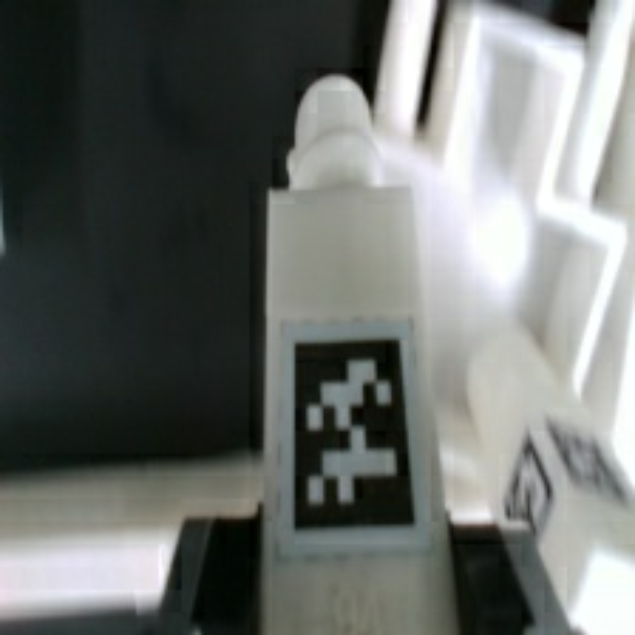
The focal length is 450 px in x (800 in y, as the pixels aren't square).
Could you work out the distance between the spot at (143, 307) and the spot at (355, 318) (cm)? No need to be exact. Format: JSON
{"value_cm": 14}
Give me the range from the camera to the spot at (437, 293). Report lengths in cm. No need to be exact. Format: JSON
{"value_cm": 20}
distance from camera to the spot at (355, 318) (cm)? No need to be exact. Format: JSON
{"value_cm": 8}
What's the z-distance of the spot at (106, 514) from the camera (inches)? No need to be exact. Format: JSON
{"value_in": 8}
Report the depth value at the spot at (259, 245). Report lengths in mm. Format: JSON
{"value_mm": 192}
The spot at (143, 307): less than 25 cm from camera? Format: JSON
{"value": true}
